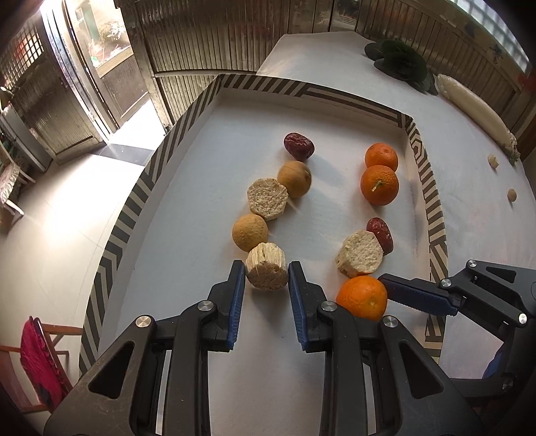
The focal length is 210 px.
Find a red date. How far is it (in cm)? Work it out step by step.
Pixel: (299, 146)
Endpoints: (287, 134), (310, 157)
Apparent size = sqrt((310 - 287)^2 + (157 - 134)^2) = 33 px
Actual size ≈ 2.7 cm
Depth = focal length * actual size / apparent size = 210 * 2.7 / 33 = 17.2 cm
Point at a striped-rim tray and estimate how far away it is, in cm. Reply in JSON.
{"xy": [131, 208], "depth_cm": 12.0}
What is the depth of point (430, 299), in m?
0.084
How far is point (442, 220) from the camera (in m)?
0.112
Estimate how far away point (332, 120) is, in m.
0.197
